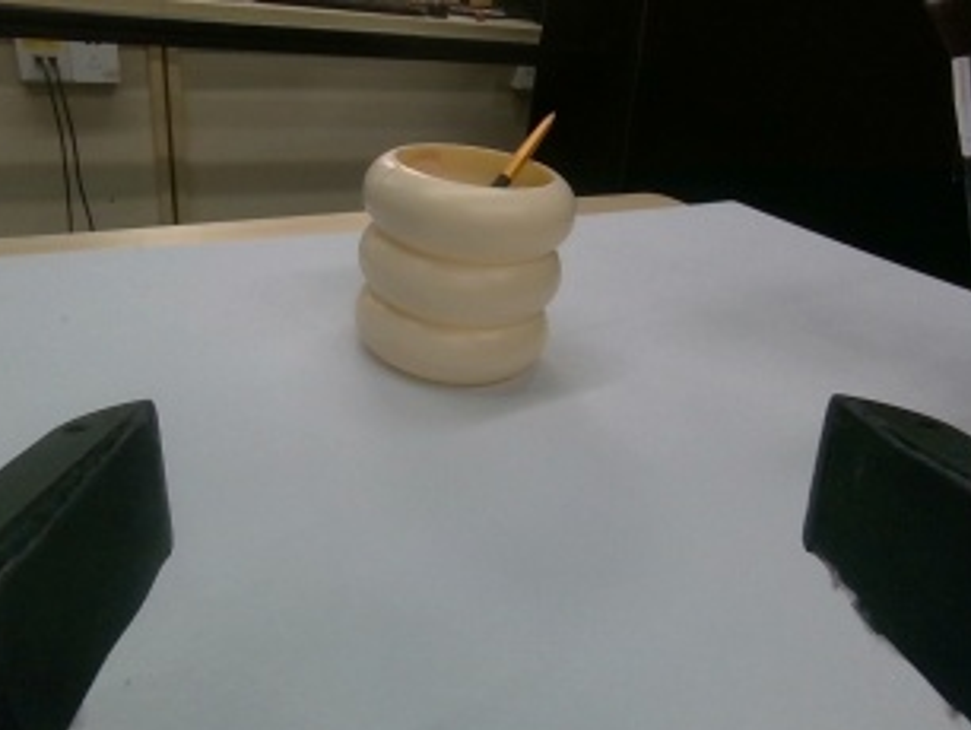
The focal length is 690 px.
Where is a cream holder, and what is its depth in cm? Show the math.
Pixel: (458, 258)
Endpoints: (358, 255), (561, 274)
Size in the image = √((561 - 358)² + (274 - 255)²) = 204 px
Actual size ≈ 9.8 cm
Distance from the camera = focal length · actual size / size in the image = 690 · 9.8 / 204 = 33.1 cm
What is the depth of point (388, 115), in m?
1.710
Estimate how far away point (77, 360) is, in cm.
32.4
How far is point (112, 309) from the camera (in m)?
0.370
